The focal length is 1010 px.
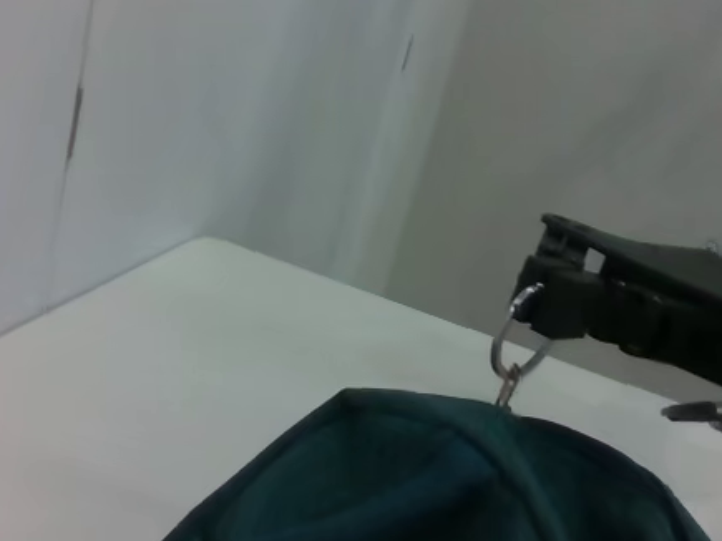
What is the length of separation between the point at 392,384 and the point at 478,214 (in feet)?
3.395

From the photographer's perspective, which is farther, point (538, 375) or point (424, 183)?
point (424, 183)

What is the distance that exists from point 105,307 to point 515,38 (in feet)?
3.574

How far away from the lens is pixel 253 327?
714 mm

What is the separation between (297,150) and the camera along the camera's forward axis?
1.009m

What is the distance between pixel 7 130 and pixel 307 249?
2.156ft

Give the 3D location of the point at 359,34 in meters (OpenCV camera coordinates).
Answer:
(-0.002, -0.248, 1.066)

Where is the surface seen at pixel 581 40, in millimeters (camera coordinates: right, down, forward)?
(341, -356, 1583)

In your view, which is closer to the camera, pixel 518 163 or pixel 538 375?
pixel 538 375

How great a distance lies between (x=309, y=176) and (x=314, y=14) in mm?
210

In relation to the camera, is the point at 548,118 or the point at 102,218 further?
the point at 548,118

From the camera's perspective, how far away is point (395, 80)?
128.7cm

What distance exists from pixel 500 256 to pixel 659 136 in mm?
317

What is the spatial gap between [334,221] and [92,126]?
0.648m

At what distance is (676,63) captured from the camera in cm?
156.1

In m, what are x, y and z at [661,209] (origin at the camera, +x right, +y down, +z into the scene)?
(0.479, -0.097, 1.626)

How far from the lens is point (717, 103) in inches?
61.57

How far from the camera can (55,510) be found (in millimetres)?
473

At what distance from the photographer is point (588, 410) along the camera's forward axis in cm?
74.2

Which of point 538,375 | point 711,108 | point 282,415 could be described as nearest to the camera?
point 282,415

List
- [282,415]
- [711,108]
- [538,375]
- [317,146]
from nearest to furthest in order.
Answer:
1. [282,415]
2. [538,375]
3. [317,146]
4. [711,108]

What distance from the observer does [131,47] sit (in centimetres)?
62.4

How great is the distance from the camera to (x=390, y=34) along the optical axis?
3.905 feet
